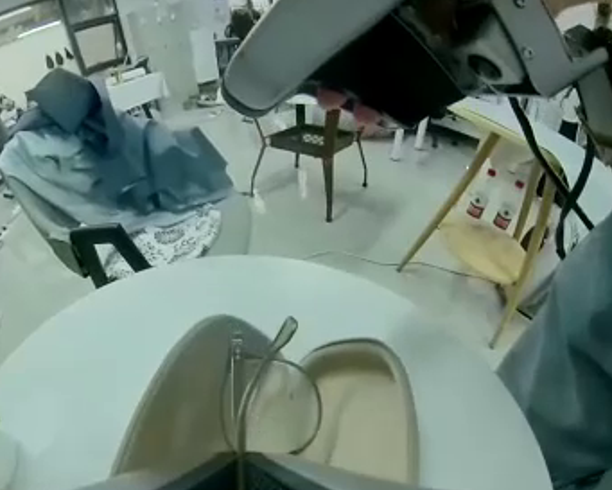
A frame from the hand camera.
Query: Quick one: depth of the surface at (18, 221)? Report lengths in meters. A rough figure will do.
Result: 1.59
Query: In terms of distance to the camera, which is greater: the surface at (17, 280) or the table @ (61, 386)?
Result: surface at (17, 280)
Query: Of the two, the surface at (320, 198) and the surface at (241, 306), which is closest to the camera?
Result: surface at (241, 306)
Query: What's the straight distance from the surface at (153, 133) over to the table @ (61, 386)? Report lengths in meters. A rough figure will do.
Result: 0.72
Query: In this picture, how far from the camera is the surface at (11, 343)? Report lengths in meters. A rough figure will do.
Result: 0.73
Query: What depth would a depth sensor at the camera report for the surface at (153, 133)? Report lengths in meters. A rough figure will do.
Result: 0.67
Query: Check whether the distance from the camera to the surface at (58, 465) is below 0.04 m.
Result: No
